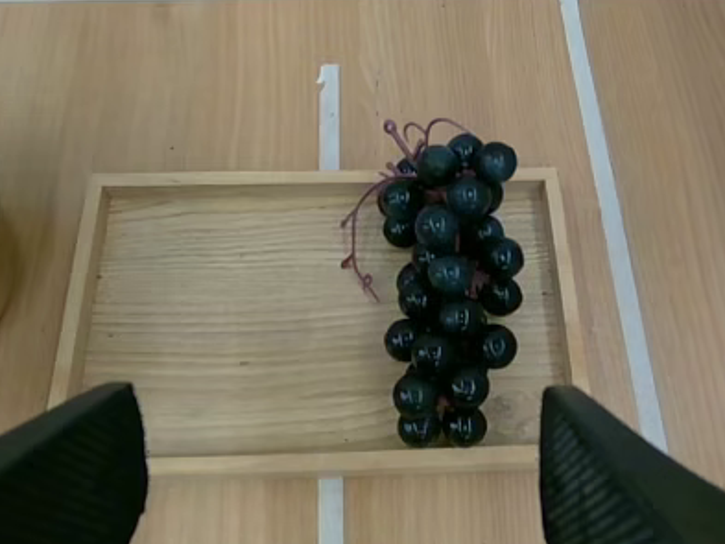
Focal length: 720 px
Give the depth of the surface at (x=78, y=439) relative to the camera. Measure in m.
0.102 meters
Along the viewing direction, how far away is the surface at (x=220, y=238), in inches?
15.8 inches
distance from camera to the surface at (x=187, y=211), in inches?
16.1 inches
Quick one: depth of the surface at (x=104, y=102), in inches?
17.7 inches
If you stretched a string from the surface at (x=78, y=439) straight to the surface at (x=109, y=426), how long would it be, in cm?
0.9 centimeters
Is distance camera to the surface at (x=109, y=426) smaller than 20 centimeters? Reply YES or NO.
YES
